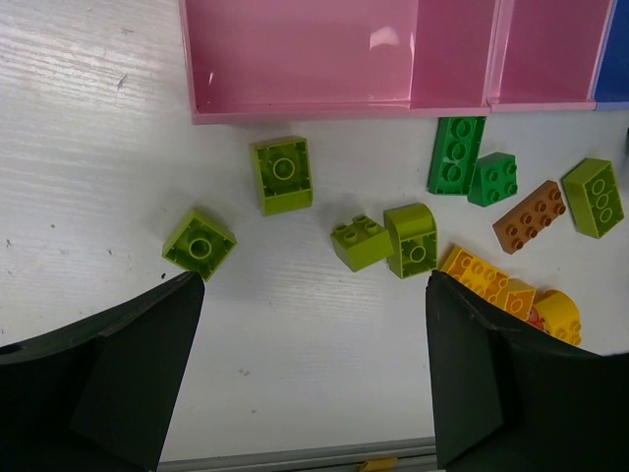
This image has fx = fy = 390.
Checking point (464, 29) against point (504, 23), the farther from the camera turns out to be point (504, 23).
Between point (463, 239) and point (447, 371), the one closer to the camera is point (447, 371).
Relative to the camera, point (235, 340) sits at a depth of 0.28 meters.
Relative to the camera, point (475, 170) sits at a depth of 0.29 meters.
Along the camera's viewing axis, point (412, 216) is 0.28 meters out.
